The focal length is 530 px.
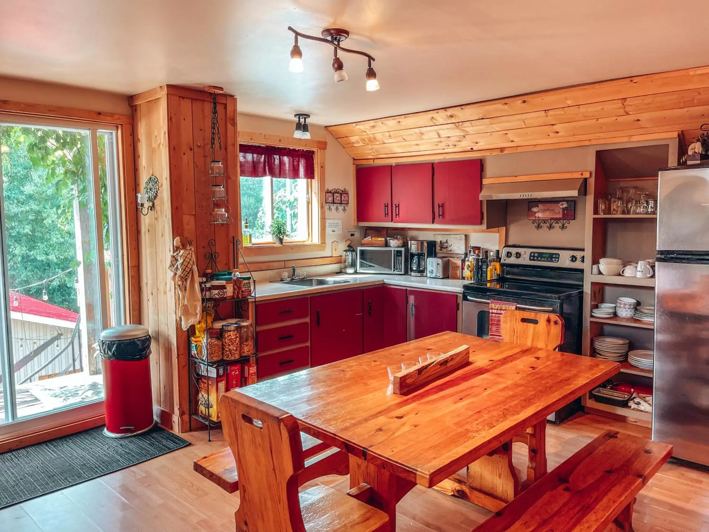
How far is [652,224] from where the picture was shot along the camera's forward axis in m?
3.94

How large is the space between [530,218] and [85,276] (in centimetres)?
356

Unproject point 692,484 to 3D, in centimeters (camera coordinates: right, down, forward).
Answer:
(190, 123, 296)

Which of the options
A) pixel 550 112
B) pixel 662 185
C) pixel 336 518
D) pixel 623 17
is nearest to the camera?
pixel 336 518

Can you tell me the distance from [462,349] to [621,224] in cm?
237

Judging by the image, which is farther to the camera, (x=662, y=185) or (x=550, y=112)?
(x=550, y=112)

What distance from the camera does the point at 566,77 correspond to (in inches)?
129

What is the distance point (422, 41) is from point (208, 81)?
4.91 feet

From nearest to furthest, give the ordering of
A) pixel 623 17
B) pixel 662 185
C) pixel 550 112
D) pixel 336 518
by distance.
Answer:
pixel 336 518 < pixel 623 17 < pixel 662 185 < pixel 550 112

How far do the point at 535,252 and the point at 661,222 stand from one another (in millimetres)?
1328

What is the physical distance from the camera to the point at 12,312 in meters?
3.47

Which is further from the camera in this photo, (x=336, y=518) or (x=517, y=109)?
(x=517, y=109)

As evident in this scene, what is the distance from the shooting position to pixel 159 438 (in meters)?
3.56

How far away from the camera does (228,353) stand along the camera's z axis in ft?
11.7

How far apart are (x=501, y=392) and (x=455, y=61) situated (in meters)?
1.84

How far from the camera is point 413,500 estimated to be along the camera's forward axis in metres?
2.80

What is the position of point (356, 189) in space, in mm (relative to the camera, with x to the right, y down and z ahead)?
(24, -806, 5523)

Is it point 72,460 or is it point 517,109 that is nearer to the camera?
point 72,460

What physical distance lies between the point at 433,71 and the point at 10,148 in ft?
9.05

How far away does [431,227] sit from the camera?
16.3 feet

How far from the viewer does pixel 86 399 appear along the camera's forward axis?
385 cm

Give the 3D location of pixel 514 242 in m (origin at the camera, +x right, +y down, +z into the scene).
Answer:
(1.41, -0.21, 4.67)

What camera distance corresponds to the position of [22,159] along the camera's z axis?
11.5ft
